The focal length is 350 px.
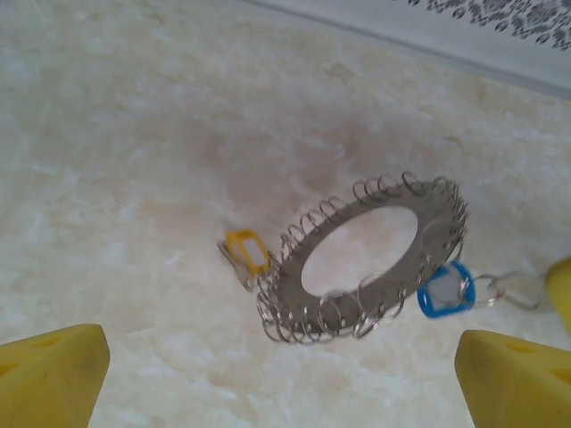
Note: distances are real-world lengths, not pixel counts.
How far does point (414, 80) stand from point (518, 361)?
42.7 cm

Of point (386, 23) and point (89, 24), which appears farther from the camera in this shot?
point (386, 23)

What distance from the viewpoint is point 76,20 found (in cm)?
36.5

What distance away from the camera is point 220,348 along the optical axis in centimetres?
28.3

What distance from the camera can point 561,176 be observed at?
0.425 m

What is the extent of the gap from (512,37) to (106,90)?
1.621ft

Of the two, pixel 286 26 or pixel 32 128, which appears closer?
pixel 32 128

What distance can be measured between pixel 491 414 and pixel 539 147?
0.468 metres

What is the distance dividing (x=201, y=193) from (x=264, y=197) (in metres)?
0.059

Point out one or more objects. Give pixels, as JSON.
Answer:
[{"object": "keyring", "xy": [290, 272]}]

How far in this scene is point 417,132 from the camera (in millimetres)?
403

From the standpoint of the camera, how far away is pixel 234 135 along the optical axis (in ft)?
1.161

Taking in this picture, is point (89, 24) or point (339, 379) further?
point (89, 24)

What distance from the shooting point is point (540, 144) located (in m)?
0.437

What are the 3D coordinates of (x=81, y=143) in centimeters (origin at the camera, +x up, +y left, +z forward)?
(6.8, 18.2, 32.0)

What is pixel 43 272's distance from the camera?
276mm

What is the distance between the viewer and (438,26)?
0.446m

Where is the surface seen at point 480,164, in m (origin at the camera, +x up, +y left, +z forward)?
(0.061, -0.234, 0.406)
